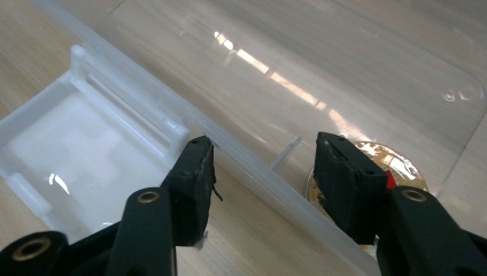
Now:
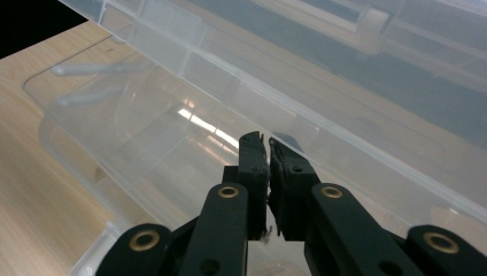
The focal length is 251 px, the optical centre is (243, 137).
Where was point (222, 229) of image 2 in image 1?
on the gripper
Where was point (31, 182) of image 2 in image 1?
[32, 33]
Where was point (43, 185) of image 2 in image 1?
[46, 37]
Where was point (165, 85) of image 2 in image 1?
out of view
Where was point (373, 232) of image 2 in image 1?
on the gripper
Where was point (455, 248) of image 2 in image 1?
on the gripper
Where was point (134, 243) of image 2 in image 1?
on the gripper
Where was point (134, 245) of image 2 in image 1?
on the gripper
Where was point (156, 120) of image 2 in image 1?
out of view
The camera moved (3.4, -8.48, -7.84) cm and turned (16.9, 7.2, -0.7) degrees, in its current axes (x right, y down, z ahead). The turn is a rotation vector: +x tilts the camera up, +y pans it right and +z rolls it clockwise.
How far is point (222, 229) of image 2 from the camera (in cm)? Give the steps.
Match in image 1: it moves with the camera, so can't triangulate
Depth: about 6.0 cm
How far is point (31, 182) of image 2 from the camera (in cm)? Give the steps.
Match in image 1: (32, 33)
Lens distortion: small
With the camera's turn undone = (32, 33) rotated by (-16.9, -7.2, 0.7) degrees = (-7, 103)
Disparity in y = 103 - 182 = -79 px
Pixels from centre = 103 - 137 = -34 px
Depth = (focal length * move down - pixels from centre * move ahead) / disparity = (251 * (-8.48) - (-34) * (-7.84)) / (-79) = (-2128.48 - 266.56) / (-79) = -2395.04 / (-79) = 30.3 cm
